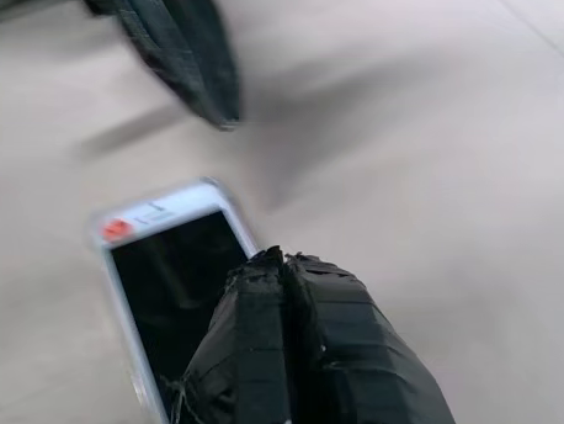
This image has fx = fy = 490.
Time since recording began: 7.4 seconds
What's the distance to pixel (352, 351) from the camera position in centimeters? Return JSON.
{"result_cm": 6.4}

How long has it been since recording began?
It has been 7.4 seconds since recording began.

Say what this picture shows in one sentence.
A black-taped gripper is seen above a white-framed phone on a pale surface, with a dark object at the top of the view.

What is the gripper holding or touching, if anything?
Nothing that can be clearly seen

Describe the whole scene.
The view is a blurry look down at a pale, smooth surface with soft shadows. A phone with a white front, a dark screen and a red mark near one corner lies partly behind the black-taped gripper fingers. A dark, tapered object comes into view at the top left.

How far from the camera would you say the phone at pixel (166, 263) is in centimeters? Return JSON.
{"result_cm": 19.3}

